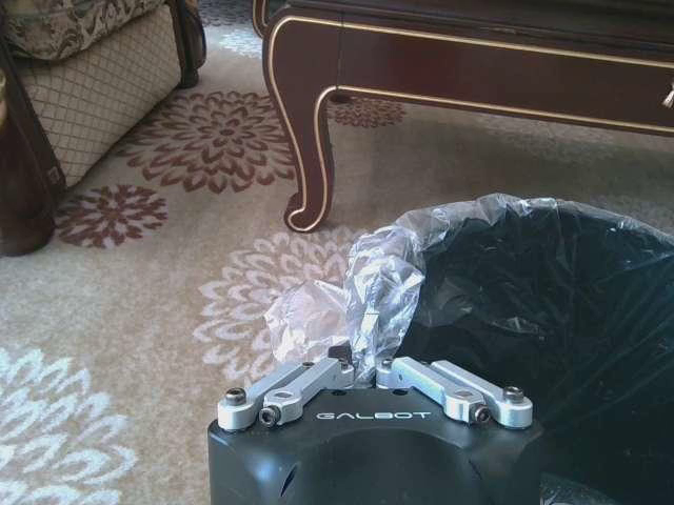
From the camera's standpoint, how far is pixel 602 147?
1.323 metres

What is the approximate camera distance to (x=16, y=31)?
0.669 m

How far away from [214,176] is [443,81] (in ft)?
1.974

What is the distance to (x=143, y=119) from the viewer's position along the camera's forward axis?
1185 mm

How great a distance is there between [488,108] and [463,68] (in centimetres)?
7.7

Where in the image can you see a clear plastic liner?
(348, 295)

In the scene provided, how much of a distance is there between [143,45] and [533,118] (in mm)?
951

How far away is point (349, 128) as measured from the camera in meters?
1.256

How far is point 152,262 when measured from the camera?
785 millimetres

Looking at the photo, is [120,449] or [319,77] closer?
[120,449]

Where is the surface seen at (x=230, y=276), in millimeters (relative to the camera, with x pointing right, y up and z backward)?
(-205, -32, -775)

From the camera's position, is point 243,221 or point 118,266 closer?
point 118,266

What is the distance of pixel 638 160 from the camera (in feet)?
4.186

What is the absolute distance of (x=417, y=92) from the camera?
2.171ft

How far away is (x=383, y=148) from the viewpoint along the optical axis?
1.185 metres

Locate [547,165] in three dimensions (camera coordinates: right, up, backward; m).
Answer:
(0.601, 0.272, -1.202)

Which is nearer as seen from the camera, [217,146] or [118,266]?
[118,266]

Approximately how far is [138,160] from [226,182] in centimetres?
24.5
